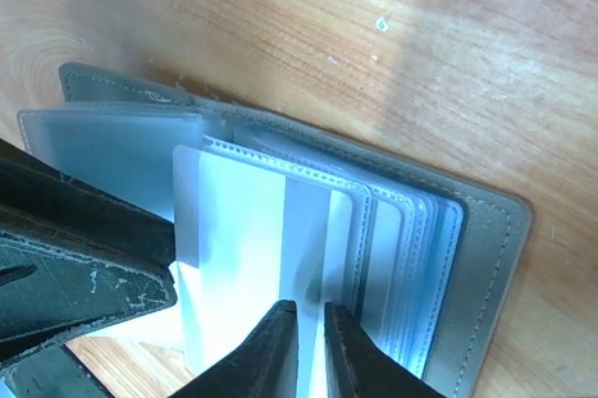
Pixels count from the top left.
the grey card holder at (493, 228) distance from fingertips (inches) ... 2.2
